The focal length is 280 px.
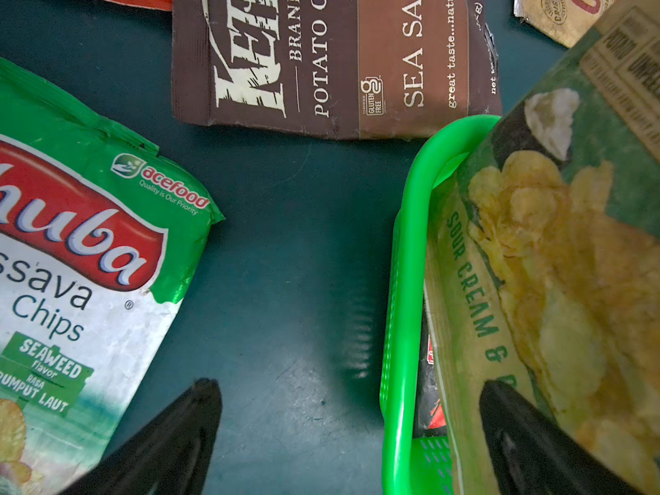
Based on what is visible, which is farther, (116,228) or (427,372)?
(427,372)

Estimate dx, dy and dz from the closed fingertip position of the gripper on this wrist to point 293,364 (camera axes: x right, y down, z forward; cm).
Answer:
(-3.7, 4.1, 13.6)

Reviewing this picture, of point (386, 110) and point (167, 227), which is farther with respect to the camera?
point (386, 110)

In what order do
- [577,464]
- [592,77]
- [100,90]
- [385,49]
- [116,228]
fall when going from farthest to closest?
[385,49], [100,90], [116,228], [592,77], [577,464]

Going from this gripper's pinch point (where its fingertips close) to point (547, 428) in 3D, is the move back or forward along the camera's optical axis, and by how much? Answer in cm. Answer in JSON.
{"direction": "back", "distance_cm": 2.9}

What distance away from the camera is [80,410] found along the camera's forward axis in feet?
0.611

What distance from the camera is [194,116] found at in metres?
0.203

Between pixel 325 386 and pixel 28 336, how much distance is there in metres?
0.198

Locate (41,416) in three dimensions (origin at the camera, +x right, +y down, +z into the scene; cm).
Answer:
(-17.4, 9.6, 18.5)

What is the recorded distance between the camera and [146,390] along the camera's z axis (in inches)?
8.29

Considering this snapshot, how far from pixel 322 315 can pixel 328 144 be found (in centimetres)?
14.0

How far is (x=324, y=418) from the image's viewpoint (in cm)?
23.6

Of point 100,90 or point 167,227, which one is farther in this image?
point 100,90

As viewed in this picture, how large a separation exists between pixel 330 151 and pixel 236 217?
0.096m

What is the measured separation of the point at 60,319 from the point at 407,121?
28.4cm

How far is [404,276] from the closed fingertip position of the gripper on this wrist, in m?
0.077

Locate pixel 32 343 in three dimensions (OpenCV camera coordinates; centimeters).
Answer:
(-18.3, 5.6, 18.8)

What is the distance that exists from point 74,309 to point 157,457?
0.550 feet

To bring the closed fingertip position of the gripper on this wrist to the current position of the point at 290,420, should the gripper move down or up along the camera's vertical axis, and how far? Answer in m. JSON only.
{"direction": "down", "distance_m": 0.082}

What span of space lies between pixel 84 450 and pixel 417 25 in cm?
37.8

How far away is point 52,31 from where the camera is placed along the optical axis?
204 millimetres

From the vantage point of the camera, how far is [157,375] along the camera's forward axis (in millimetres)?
212

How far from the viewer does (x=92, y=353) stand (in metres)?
0.188

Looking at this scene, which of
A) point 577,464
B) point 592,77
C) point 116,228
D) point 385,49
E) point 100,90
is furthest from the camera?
point 385,49

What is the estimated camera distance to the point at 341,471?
0.780ft

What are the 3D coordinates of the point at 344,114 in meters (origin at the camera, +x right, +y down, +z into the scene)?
(0.013, -0.109, 0.240)

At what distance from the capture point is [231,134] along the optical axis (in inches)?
8.98
